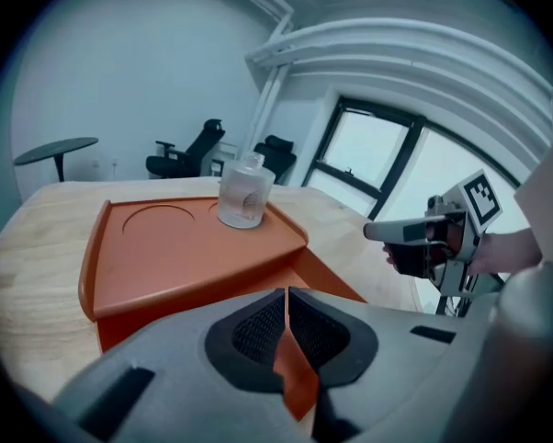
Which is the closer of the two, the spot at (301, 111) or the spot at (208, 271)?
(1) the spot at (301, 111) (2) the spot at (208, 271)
(2) the spot at (208, 271)

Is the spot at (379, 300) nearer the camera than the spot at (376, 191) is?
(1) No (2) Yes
(2) Yes

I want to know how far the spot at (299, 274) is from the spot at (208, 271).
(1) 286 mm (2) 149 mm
(2) 149 mm

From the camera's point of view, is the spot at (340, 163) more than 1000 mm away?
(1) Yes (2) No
(1) Yes

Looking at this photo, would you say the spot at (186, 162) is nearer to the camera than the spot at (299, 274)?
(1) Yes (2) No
(2) No

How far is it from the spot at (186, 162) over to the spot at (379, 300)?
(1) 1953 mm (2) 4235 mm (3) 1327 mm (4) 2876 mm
(1) 1953 mm

